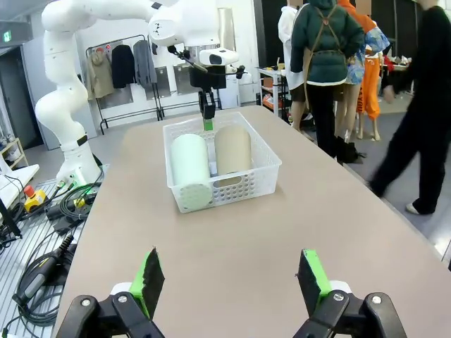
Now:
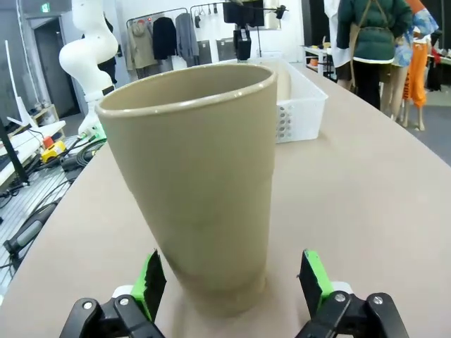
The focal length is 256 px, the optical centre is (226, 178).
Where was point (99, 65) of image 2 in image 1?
[71, 115]
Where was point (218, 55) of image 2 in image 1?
[175, 80]
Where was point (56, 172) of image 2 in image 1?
[41, 221]
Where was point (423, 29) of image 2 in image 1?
[375, 47]
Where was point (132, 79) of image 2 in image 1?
[93, 109]
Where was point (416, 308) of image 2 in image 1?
hidden
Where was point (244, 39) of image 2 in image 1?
[209, 103]
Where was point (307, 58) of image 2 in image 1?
[262, 79]
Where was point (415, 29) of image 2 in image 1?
[367, 47]
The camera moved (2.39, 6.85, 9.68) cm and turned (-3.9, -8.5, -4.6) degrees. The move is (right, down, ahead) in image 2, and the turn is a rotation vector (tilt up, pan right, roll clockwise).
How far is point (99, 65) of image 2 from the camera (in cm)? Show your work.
Match in image 1: (71, 115)
Lens distortion: too large to triangulate
Estimated depth ≈ 76.0 cm
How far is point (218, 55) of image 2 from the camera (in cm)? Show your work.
Match in image 1: (175, 80)
Lens distortion: too large to triangulate
Estimated depth ≈ 349.9 cm
